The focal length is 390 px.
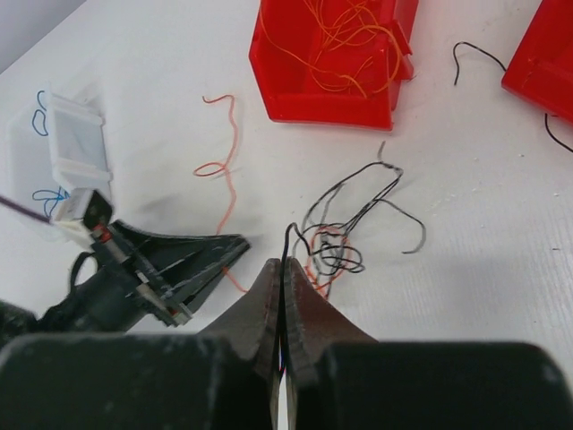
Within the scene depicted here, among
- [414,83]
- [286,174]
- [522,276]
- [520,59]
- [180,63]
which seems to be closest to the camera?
[520,59]

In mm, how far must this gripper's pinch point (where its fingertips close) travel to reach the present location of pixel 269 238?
241

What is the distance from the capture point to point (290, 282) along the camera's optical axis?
0.368 ft

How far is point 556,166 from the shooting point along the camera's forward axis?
0.897ft

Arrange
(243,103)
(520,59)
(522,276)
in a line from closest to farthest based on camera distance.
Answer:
(520,59) < (522,276) < (243,103)

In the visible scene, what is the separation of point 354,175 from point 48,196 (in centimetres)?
45.7

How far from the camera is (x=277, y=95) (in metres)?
0.352

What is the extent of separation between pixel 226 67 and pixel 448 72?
248mm

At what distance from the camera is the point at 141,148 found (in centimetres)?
51.0

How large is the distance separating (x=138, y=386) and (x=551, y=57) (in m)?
0.334

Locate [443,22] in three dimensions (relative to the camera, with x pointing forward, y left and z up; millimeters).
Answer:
(328, -133, 163)

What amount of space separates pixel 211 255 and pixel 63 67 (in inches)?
20.23

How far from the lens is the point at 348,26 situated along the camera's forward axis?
36.7 cm

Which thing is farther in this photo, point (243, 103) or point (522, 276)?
point (243, 103)

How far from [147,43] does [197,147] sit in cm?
19.4

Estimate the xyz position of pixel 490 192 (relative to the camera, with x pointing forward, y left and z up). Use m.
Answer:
(0.293, -0.155, 0.017)

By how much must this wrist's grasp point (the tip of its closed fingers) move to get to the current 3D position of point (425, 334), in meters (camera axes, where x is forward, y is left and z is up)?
(0.154, -0.111, -0.075)

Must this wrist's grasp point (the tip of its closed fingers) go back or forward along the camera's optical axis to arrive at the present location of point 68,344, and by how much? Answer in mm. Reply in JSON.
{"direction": "back", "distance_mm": 117}

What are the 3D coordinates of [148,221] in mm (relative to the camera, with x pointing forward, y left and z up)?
(487, 175, -9)

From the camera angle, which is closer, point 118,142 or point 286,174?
point 286,174

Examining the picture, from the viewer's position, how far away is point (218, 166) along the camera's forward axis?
438mm

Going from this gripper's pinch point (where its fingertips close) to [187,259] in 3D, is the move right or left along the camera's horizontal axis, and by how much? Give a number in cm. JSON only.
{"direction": "left", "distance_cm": 8.6}

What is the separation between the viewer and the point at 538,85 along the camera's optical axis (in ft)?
0.834

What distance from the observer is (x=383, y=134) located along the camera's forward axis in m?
0.342

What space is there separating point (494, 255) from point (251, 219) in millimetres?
227

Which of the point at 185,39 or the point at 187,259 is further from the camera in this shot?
the point at 185,39

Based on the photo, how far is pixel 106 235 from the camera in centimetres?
33.8
